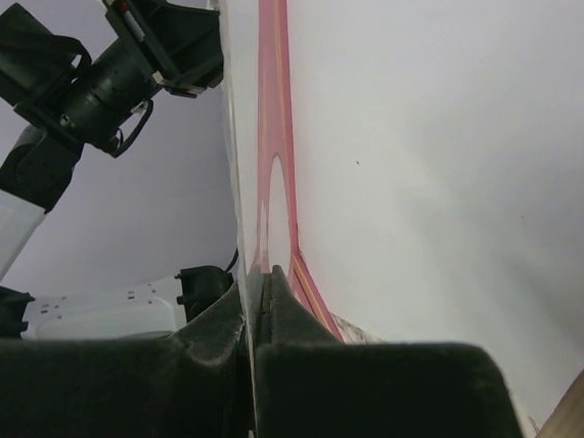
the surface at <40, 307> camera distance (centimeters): 49.4
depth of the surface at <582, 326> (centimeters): 11.7
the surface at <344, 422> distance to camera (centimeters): 3.1
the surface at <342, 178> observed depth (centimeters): 28.1
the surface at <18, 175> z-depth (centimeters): 38.0
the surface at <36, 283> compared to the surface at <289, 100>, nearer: surface at <289, 100>
